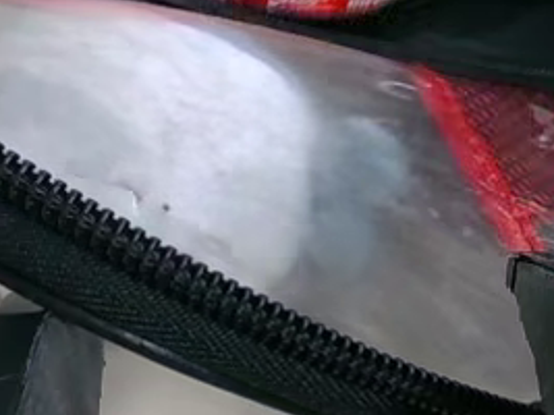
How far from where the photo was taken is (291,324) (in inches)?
3.34

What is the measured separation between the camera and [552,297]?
0.10 metres

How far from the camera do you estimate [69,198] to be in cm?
7.8

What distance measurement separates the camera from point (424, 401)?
0.09 m

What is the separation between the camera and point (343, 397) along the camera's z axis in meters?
0.09

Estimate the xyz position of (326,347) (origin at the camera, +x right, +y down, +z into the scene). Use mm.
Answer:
(5, 15, 87)

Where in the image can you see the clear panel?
(194, 129)

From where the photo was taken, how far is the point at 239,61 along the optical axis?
0.15 meters

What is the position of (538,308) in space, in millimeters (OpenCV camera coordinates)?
(32, 12, 101)

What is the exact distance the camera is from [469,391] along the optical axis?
9.8 centimetres

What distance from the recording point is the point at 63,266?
3.03 inches

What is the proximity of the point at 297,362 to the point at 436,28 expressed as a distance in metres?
0.18
